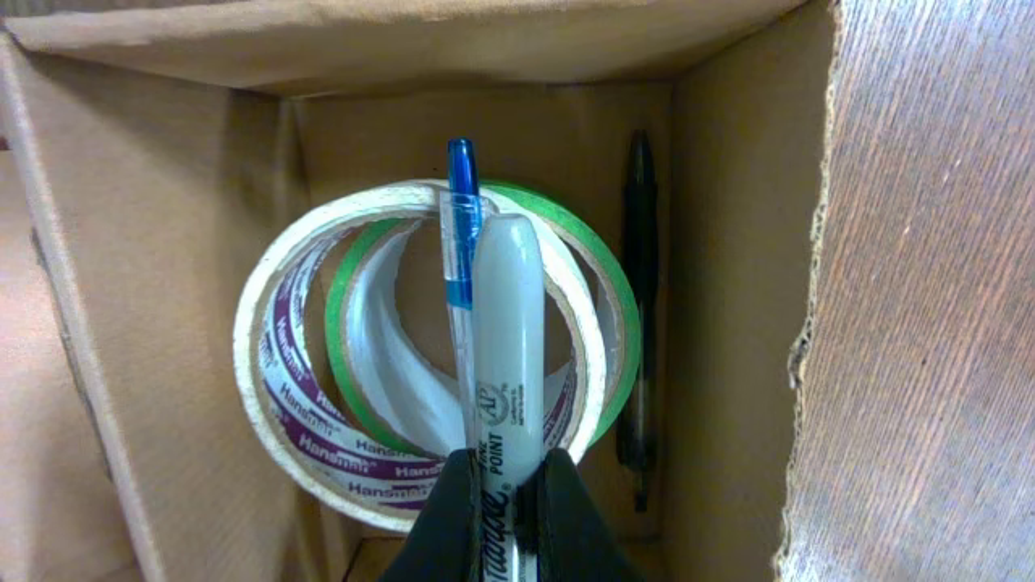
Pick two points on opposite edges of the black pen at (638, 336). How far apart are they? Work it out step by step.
Actual size ~ 14.4 cm
Edges: (635, 501), (643, 131)
Size in the image = sqrt((643 - 635)**2 + (501 - 131)**2) = 370 px
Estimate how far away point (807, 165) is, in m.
0.089
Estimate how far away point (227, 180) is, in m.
0.148
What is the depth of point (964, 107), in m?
0.172
